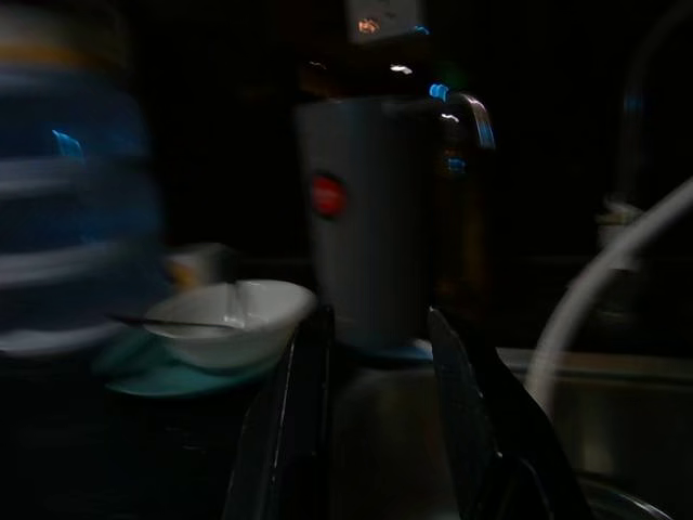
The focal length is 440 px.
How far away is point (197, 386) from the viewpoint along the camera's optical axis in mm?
412

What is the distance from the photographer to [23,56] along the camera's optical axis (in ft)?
1.578

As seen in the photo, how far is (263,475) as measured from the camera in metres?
0.063

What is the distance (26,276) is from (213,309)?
0.730 ft

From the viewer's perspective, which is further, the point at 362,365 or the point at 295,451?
the point at 362,365

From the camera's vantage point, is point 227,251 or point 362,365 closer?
point 362,365

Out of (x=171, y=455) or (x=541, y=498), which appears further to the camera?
(x=171, y=455)

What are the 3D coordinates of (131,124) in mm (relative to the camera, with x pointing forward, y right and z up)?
(578, -285, 172)

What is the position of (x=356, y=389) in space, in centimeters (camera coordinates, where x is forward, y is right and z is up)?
(42.0, 0.9, -12.9)

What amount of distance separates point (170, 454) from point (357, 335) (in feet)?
0.676

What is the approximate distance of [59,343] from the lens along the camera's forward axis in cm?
52.7

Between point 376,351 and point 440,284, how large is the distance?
0.099 meters

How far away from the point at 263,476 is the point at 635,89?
0.478 meters

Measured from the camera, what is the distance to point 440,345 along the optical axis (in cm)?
9.8

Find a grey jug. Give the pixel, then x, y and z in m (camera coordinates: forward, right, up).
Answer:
(368,217), at (0.418, 0.020, 0.035)

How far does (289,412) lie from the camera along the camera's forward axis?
0.071 meters

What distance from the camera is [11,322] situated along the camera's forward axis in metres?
0.528

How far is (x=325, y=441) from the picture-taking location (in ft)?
0.223
